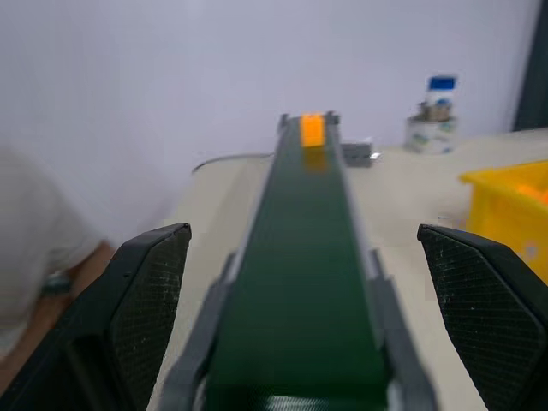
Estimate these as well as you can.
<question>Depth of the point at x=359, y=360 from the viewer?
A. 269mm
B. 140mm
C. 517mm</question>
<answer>B</answer>
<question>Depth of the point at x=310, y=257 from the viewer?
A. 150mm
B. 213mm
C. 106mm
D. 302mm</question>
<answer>B</answer>
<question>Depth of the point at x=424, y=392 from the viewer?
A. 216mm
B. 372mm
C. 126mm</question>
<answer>C</answer>
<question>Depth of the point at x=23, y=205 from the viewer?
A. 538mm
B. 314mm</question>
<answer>A</answer>
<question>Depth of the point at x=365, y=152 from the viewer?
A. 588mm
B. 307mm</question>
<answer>A</answer>
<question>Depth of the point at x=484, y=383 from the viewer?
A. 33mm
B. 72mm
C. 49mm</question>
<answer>B</answer>
